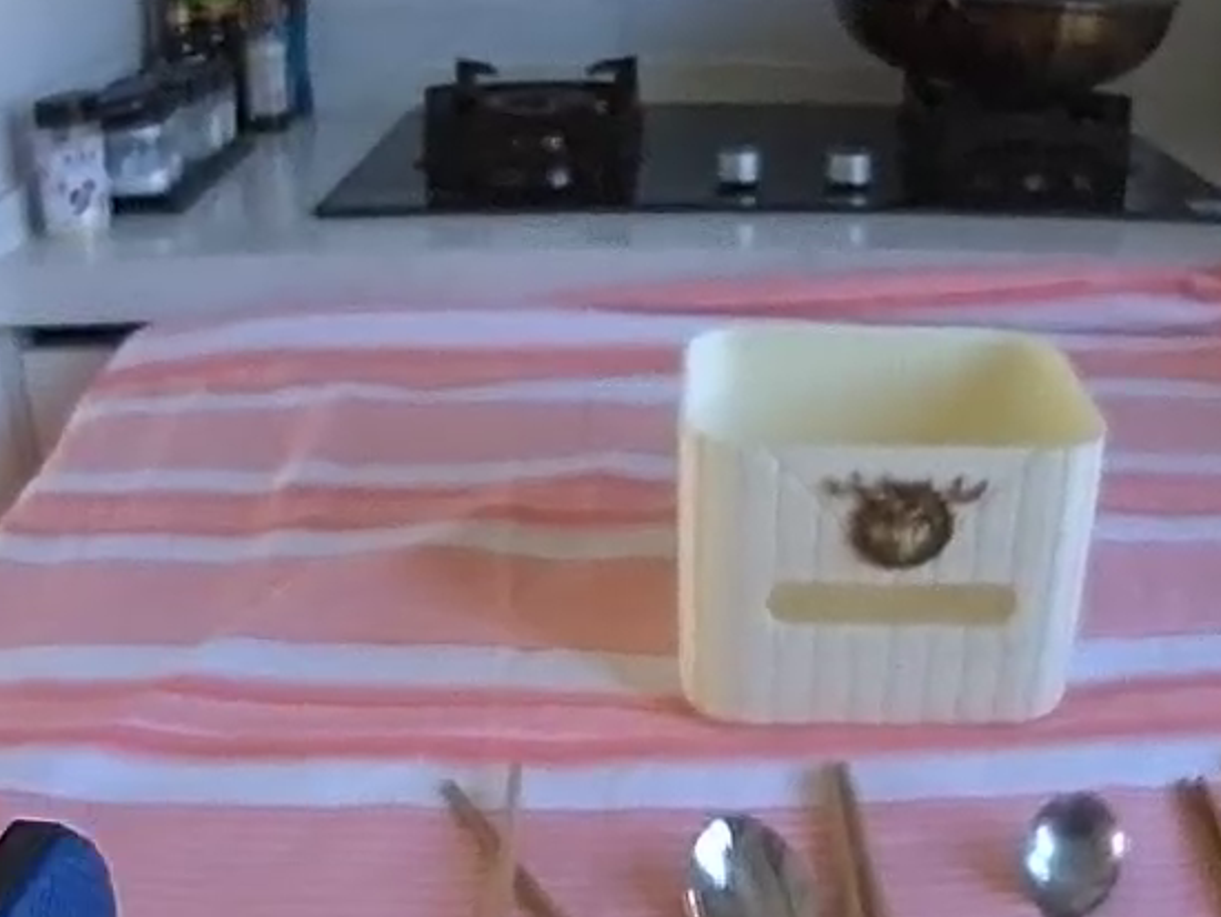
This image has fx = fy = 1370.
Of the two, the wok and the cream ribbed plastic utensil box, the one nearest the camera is the cream ribbed plastic utensil box.
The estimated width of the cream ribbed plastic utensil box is 154 mm.
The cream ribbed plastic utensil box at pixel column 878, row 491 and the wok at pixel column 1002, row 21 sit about 679 mm from each other.
